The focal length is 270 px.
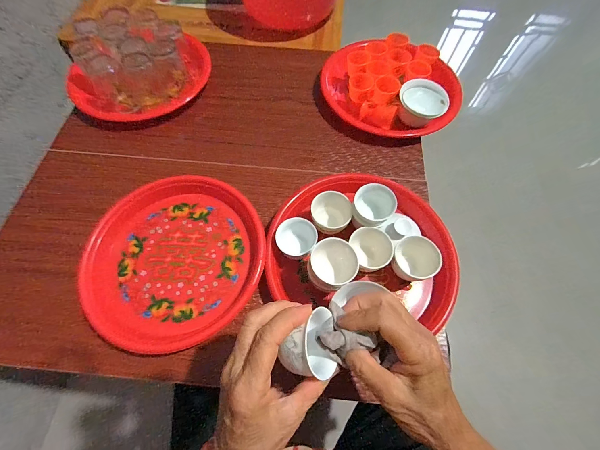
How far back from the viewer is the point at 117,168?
1.467 feet

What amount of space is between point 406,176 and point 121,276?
45.3cm

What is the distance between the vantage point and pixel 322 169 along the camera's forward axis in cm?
44.9

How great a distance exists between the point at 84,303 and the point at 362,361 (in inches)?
13.44

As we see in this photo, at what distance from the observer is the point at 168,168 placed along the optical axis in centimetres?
45.4

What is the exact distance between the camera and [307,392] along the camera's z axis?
21.8 centimetres

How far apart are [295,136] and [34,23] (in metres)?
0.65

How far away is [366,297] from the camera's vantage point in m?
0.25

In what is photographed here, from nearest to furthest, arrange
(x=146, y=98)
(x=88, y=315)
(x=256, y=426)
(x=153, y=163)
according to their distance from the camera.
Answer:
(x=256, y=426) < (x=88, y=315) < (x=153, y=163) < (x=146, y=98)

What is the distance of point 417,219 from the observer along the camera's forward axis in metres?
0.41

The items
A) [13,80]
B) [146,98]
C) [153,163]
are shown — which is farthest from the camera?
[13,80]

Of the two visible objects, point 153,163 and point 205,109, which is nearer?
point 153,163

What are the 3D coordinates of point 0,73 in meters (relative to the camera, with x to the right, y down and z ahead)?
(-0.598, -0.302, 0.542)

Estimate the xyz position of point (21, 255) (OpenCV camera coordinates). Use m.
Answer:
(-0.397, 0.043, 0.387)

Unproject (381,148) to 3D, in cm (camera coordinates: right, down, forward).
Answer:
(14.2, -13.5, 47.6)

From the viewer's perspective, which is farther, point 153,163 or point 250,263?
point 153,163

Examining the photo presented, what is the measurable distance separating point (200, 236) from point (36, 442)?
2.695 ft

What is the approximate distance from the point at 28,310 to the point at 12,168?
1.346 feet

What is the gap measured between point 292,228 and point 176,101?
355 millimetres

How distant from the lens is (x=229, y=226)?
402 millimetres

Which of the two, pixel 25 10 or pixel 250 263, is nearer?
pixel 250 263

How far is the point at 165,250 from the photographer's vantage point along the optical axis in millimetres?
387

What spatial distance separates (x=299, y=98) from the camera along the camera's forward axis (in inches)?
20.90
